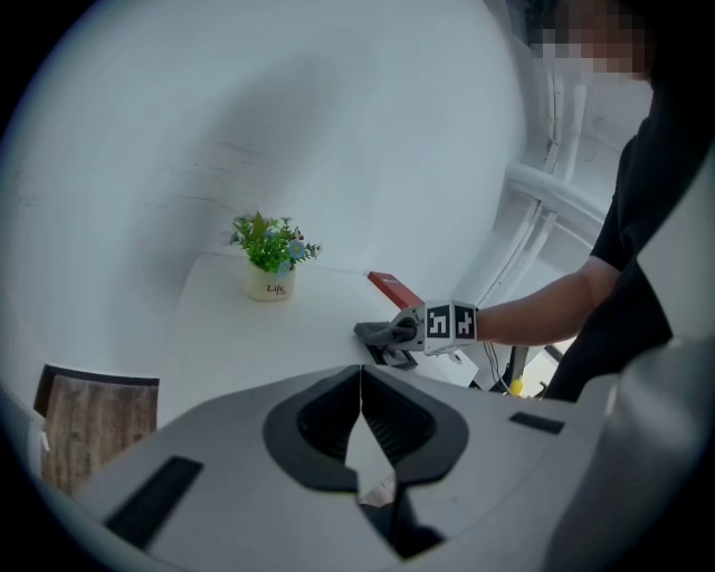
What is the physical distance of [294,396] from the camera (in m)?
0.067

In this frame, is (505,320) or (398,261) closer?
(505,320)

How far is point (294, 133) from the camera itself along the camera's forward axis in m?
0.335

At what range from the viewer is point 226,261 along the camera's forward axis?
400 millimetres

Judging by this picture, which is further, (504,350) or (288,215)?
(504,350)

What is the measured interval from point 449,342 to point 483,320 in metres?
0.117

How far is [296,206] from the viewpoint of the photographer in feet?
1.514

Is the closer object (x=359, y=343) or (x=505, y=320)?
(x=505, y=320)

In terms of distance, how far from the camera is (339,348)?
0.342 metres

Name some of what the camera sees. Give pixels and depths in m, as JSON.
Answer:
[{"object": "cloth", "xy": [380, 332], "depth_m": 0.354}]

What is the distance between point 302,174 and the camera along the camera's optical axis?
1.362 ft

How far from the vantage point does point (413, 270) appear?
1.014 metres

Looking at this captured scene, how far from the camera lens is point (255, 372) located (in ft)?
0.710

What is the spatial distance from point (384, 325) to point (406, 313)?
0.126 metres

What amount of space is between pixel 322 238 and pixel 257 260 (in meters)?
0.290

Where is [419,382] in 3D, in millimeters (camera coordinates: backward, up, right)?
(-81, -53, 34)

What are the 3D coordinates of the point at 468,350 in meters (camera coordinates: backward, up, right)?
(-1.610, -0.721, 1.231)

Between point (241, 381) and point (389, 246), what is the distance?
0.733 m
